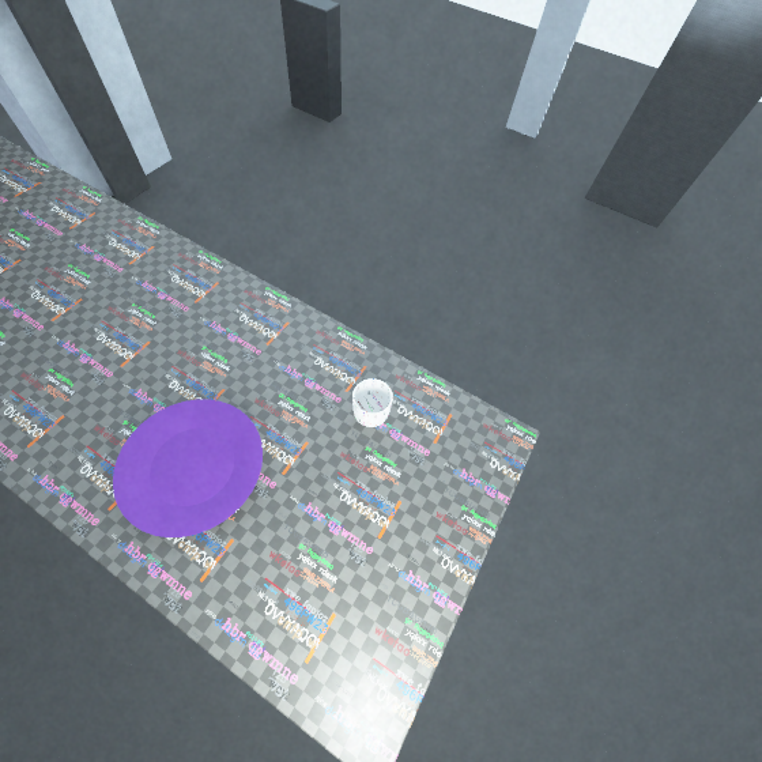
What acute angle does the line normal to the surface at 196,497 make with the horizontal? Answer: 89°
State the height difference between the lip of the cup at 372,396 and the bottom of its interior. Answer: 0.057 m
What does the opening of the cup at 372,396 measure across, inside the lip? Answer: 0.070 m
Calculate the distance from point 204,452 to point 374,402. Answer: 0.336 m
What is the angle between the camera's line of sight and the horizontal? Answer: 60°
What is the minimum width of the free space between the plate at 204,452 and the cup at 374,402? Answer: 0.182 m
